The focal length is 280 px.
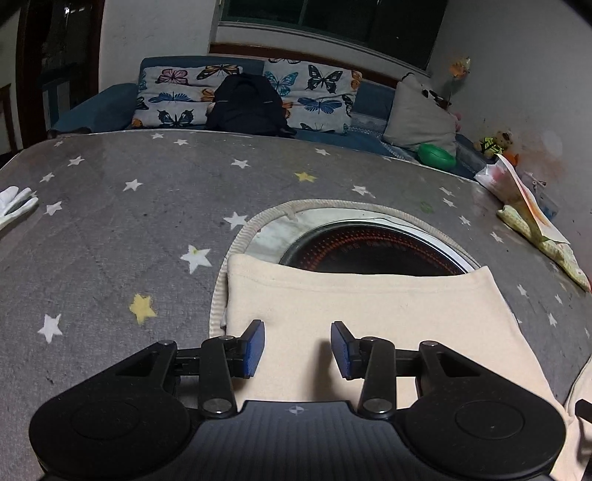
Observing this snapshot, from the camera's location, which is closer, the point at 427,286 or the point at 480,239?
the point at 427,286

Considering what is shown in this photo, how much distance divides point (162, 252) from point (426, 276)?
9.71 inches

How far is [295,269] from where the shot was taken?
21.1cm

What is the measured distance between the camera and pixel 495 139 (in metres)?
1.494

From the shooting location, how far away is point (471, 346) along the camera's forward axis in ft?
0.637

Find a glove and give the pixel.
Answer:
(17, 202)

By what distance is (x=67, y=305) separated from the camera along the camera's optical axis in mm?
144

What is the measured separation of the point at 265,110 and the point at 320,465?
56.82 inches

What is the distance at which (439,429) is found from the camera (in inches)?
1.88

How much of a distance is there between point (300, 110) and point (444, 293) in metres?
1.536

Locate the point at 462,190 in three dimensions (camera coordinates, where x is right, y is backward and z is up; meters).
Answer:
(0.333, -0.472, 0.140)

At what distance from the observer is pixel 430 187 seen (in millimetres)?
425

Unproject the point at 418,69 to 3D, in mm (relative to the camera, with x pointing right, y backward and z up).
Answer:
(1230, -2101, 1945)

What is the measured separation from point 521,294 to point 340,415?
354mm

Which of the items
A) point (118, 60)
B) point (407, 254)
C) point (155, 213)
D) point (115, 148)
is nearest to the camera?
point (155, 213)

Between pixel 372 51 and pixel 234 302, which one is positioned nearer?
pixel 234 302

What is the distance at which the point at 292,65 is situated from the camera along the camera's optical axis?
4.411 feet

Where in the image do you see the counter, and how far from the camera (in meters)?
[122,237], 0.203 meters

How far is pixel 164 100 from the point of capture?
1.213 metres
